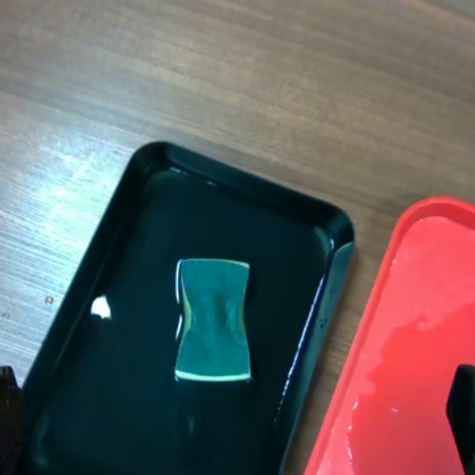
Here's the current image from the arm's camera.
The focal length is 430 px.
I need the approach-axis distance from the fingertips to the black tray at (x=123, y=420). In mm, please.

161mm

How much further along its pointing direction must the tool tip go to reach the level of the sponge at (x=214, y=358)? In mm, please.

174mm

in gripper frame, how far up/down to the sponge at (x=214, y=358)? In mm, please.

down: 146mm

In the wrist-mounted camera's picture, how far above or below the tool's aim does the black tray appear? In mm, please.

down: 196mm

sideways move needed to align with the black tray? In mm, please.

left: 86mm

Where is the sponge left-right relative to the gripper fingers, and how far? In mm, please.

left: 16mm

